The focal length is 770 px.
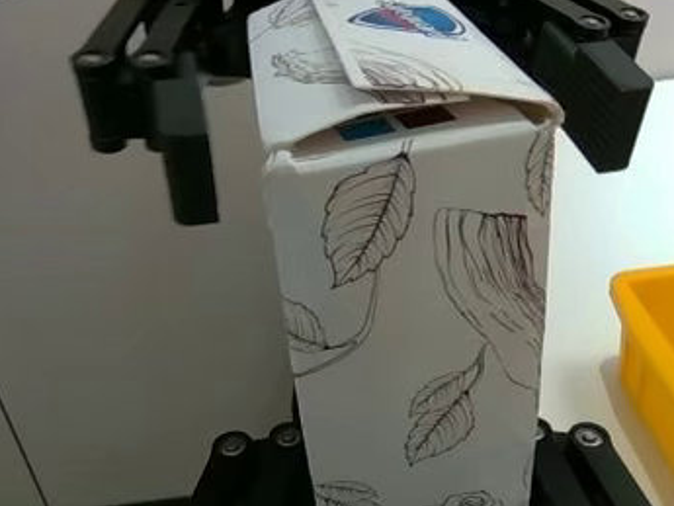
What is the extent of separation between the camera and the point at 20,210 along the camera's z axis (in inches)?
37.10

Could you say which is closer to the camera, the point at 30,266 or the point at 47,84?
the point at 47,84

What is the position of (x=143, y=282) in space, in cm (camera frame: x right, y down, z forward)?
(-25.0, 3.9, 100.8)

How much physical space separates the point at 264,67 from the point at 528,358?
60mm

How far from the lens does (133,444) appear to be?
1167 mm

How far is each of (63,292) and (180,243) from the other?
172 mm

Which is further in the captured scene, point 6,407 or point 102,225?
point 6,407

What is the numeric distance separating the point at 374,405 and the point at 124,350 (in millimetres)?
1004

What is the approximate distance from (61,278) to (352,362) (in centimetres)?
95.4

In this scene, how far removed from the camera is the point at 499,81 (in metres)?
0.101

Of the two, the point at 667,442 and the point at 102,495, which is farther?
the point at 102,495

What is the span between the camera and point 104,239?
0.970 meters

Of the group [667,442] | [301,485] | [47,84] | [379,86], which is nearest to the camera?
[379,86]

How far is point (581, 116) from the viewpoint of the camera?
154 millimetres

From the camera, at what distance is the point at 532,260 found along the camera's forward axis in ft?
0.348

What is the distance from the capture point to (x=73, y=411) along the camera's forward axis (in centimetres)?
112.2

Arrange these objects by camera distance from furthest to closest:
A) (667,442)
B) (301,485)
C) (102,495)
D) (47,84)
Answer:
(102,495), (47,84), (667,442), (301,485)

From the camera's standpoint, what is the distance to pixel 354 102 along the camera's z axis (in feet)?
0.325

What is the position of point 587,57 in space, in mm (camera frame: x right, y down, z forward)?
(49, -38, 150)

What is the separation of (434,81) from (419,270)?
0.025m

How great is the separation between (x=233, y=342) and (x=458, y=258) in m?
0.988

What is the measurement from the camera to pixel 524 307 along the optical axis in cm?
11.0

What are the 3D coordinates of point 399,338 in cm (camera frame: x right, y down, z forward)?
(0.9, 1.2, 10.9)
